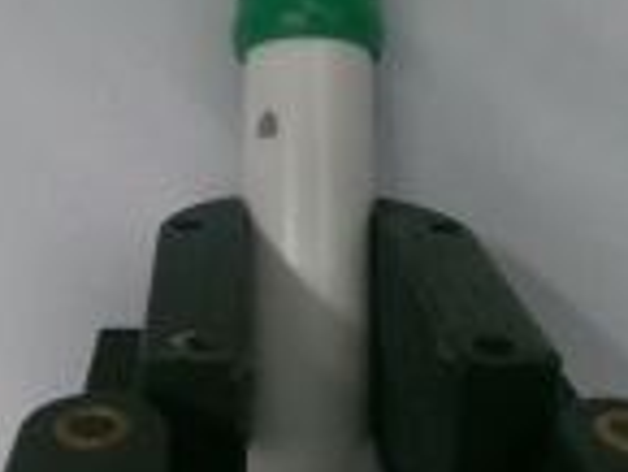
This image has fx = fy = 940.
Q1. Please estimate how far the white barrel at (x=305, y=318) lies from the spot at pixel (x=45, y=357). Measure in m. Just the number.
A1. 0.040

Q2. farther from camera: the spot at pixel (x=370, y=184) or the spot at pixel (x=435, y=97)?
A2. spot at pixel (x=435, y=97)

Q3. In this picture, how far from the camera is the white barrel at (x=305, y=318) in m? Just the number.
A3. 0.088

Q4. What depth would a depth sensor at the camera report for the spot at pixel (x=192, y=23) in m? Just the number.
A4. 0.116

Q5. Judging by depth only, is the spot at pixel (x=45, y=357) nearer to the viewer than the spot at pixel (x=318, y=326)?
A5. No

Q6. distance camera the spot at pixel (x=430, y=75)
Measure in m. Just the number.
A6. 0.117

